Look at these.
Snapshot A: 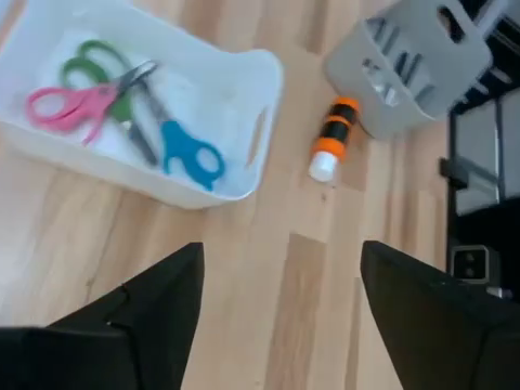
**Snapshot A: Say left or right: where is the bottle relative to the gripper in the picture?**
right

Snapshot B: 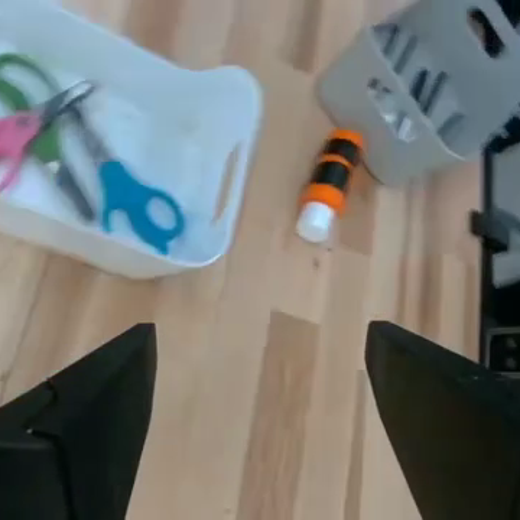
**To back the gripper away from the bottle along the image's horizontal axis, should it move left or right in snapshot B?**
left

